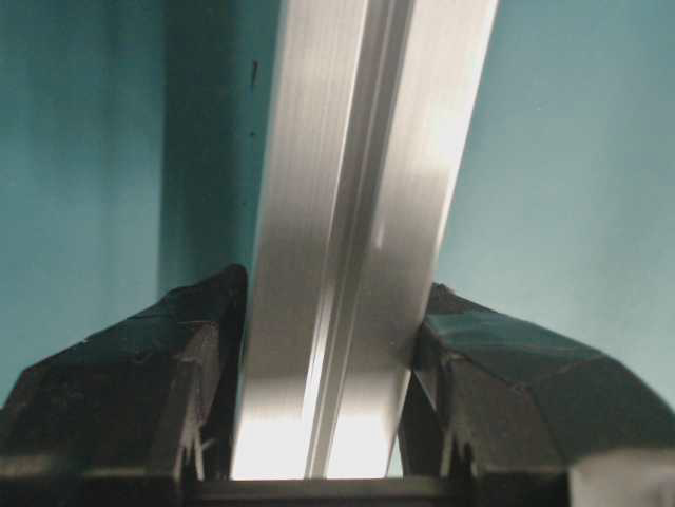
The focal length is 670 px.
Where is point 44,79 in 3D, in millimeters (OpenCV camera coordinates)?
(-71, -43, 169)

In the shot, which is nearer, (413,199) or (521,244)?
(413,199)

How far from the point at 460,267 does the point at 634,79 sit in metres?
0.07

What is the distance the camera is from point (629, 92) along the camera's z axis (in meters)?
0.18

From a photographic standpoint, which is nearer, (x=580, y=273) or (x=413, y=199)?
(x=413, y=199)

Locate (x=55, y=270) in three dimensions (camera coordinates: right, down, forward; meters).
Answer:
(-0.076, 0.006, 0.188)

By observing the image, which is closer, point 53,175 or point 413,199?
point 413,199

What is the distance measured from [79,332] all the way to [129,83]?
0.07 metres

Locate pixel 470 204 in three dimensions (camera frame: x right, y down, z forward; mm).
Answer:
(41, -13, 190)

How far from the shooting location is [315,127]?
0.352 ft

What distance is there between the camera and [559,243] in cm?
19.5

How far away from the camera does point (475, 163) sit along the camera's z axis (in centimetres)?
18.5

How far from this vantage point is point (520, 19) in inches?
6.76

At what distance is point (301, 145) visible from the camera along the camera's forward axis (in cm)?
10.8

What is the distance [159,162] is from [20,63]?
41 mm

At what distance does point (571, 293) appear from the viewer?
0.20m

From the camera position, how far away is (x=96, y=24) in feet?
0.54

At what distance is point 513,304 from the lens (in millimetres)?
203

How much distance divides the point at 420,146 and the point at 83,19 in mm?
101

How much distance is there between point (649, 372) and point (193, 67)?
0.544 ft

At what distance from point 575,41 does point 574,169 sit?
0.04m
